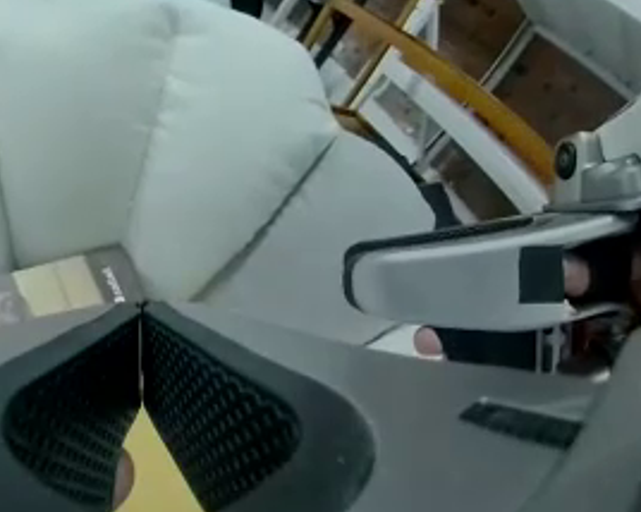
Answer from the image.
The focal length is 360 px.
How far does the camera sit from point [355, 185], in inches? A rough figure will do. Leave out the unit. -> 18
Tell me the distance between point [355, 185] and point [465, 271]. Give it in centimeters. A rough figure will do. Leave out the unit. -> 33
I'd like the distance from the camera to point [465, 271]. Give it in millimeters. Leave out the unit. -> 137
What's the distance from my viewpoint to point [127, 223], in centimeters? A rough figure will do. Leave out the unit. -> 38
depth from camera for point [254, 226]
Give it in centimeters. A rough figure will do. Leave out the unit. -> 43
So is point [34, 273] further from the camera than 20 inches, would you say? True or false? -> false
